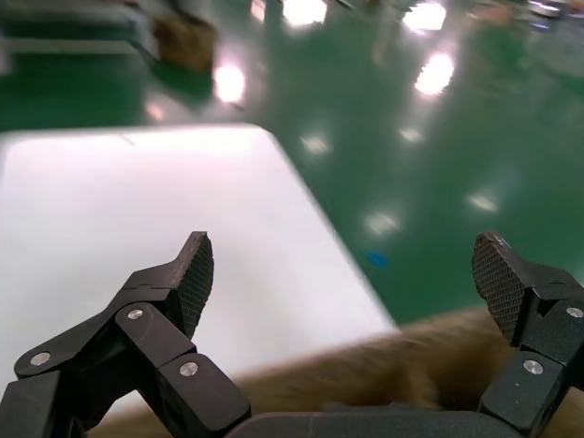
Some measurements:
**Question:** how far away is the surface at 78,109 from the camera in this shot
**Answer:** 1992 millimetres

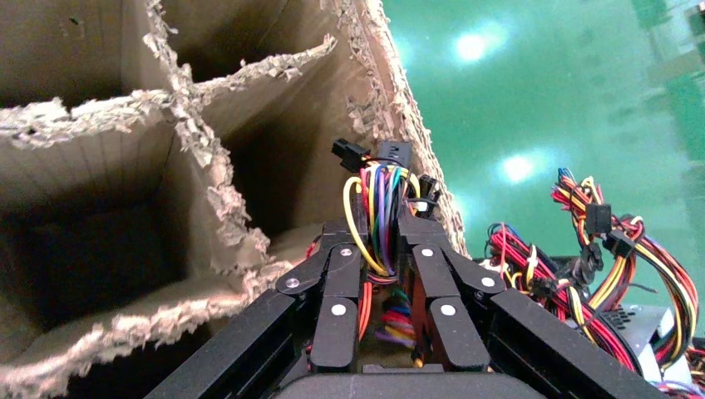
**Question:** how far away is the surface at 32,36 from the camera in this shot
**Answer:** 203 millimetres

